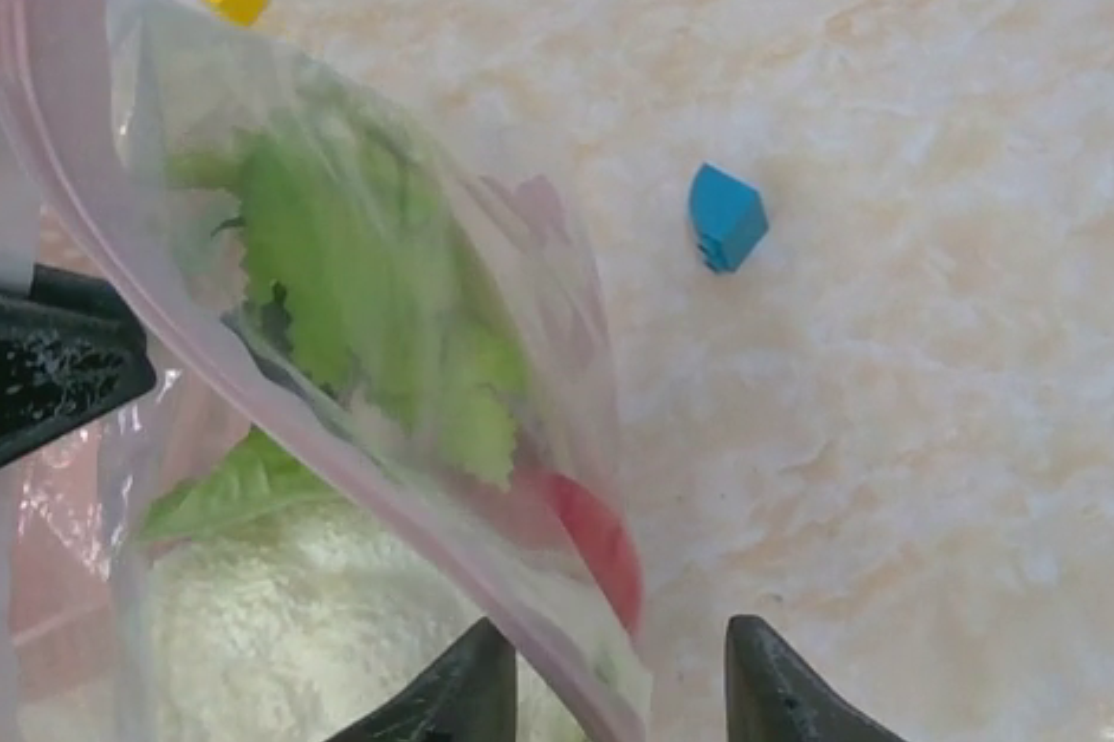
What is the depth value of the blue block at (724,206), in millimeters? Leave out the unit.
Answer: 454
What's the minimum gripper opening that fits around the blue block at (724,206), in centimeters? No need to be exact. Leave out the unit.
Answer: 4
